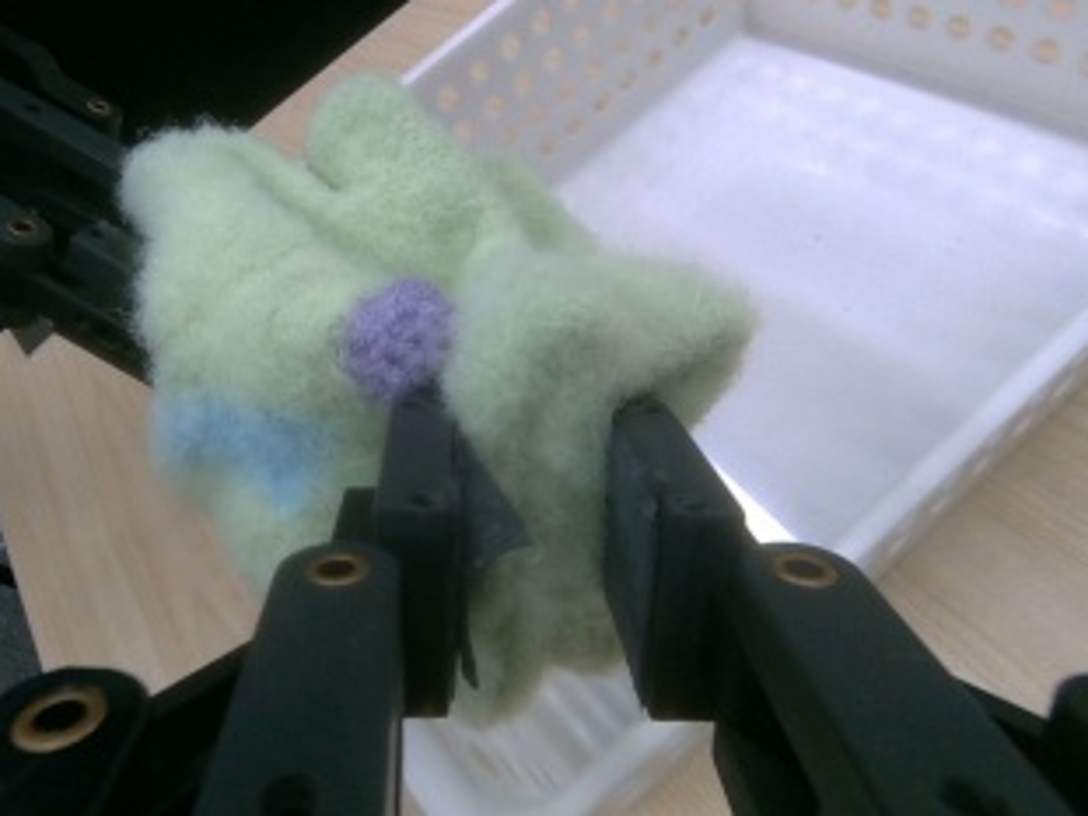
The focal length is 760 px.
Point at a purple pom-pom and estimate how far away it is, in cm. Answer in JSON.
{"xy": [397, 344], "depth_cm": 9.1}
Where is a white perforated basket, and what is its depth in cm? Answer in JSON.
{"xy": [893, 141], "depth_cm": 27.5}
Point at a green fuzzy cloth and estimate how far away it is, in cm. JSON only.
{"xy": [281, 236], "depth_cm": 10.3}
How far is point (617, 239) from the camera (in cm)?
29.9
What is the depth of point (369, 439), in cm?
9.5
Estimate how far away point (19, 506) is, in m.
0.346
